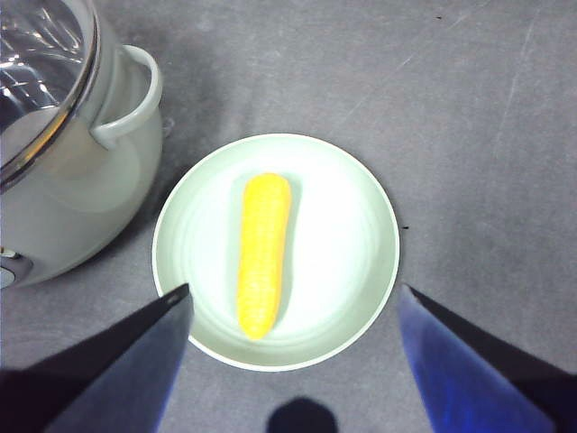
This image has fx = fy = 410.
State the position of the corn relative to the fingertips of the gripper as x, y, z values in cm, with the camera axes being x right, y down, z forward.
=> [-2.5, 0.3, 17.9]
